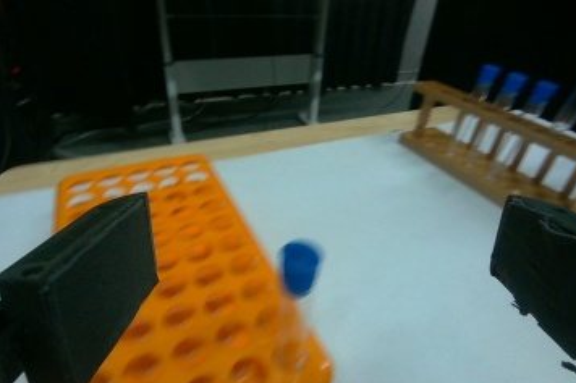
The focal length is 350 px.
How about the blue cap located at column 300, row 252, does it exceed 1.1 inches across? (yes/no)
no
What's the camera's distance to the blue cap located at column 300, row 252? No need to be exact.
5 inches
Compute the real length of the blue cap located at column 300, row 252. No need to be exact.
1 inch
